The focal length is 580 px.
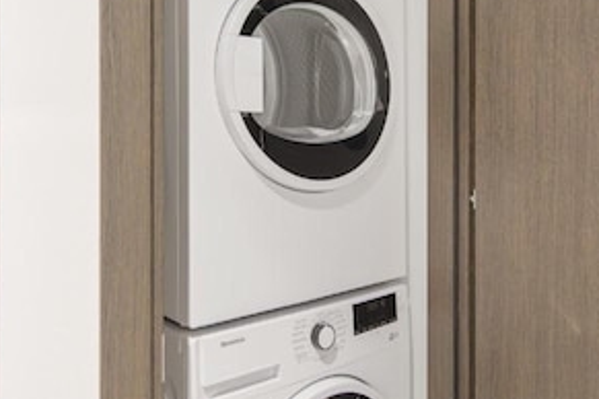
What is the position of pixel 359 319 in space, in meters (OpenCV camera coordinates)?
(0.13, 0.26, 1.30)

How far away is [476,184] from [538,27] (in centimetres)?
36

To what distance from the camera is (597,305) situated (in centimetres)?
112

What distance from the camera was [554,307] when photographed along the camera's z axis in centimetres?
119

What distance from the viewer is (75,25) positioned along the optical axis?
2.58ft

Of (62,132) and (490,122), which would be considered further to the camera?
(490,122)

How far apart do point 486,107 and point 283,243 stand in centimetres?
54

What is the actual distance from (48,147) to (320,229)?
0.60m

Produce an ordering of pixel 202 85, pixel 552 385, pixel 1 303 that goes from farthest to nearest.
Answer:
pixel 552 385 → pixel 202 85 → pixel 1 303

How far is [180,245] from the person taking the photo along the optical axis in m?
1.06

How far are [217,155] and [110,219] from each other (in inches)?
10.5

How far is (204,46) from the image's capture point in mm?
1023

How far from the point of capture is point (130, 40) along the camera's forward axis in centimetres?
84

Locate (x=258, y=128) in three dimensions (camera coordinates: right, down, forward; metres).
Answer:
(-0.08, -0.14, 1.10)

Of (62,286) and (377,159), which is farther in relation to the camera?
(377,159)

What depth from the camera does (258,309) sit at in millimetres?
1144

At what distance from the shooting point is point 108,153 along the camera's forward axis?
0.83 metres

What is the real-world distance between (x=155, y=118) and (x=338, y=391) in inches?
27.7

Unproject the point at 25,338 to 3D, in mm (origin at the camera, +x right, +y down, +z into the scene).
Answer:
(-359, 178, 801)

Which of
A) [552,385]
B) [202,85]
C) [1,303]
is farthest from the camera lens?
[552,385]

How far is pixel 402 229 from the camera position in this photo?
1.41 meters

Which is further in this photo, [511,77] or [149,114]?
[511,77]

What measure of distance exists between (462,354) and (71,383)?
34.3 inches
